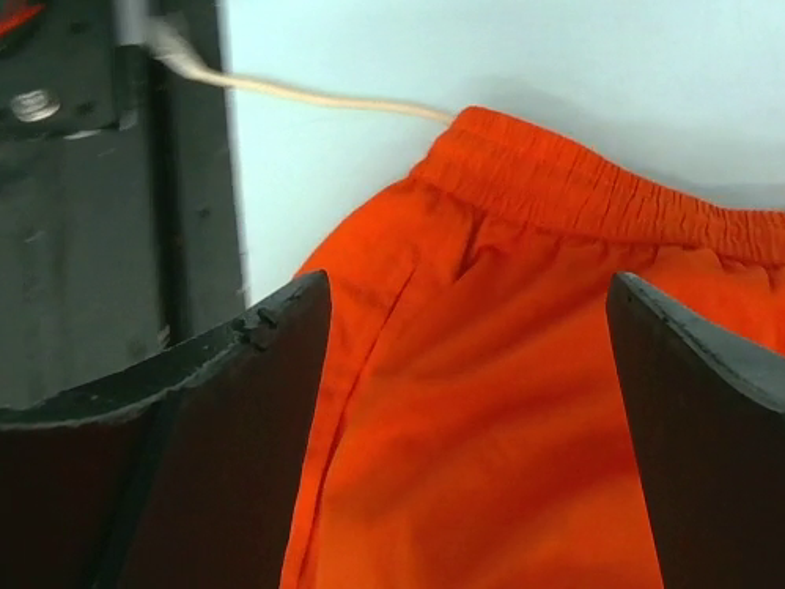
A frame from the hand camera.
[request] Locate the waistband with one point.
[reply] (x=655, y=211)
